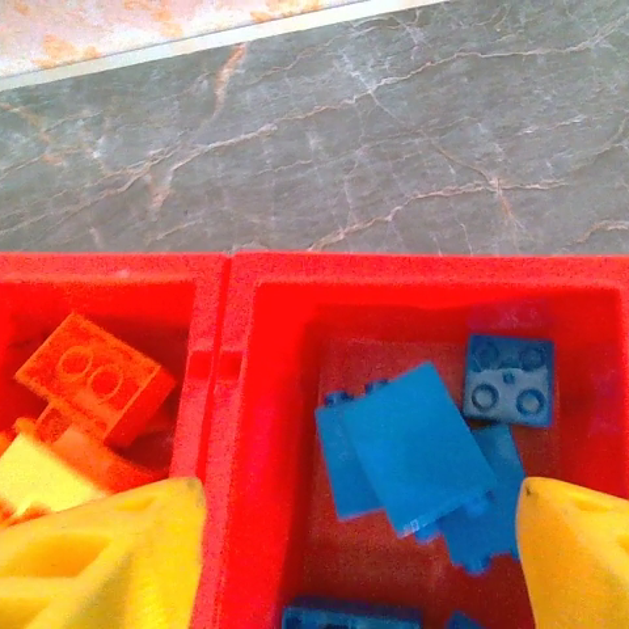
Query: how far left-right is the studded blue brick at pixel (x=307, y=609) relative to the hand
(in cm) Answer in JSON. Use signs: + is right.
Result: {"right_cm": -1.9}
Query: lateral offset of the blue lego at pixel (x=507, y=370) from the gripper fingers? (in cm) Answer in JSON. Positive means right.
Result: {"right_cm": 5.4}
Query: What is the vertical displacement of the studded blue brick at pixel (x=307, y=609) from the gripper axis in the gripper's frame? (in cm) Answer in JSON. Count up as positive.
Result: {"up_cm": -9.8}
